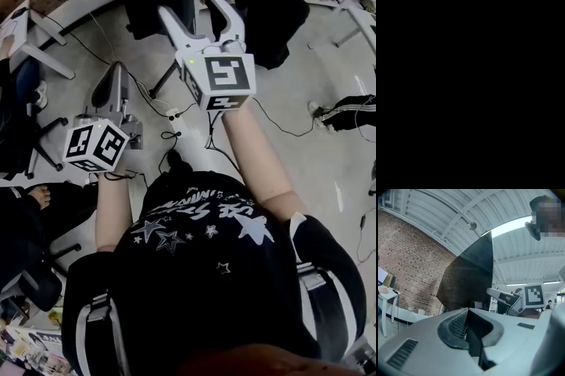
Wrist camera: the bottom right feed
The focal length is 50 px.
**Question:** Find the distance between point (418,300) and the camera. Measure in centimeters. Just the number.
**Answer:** 93.1

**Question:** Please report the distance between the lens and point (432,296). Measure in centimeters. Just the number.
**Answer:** 121.4

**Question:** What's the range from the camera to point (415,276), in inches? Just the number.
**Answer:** 36.2

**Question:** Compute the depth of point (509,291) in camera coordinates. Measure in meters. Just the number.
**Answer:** 4.362

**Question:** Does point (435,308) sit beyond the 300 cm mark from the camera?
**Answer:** nope

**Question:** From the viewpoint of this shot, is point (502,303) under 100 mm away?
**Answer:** nope

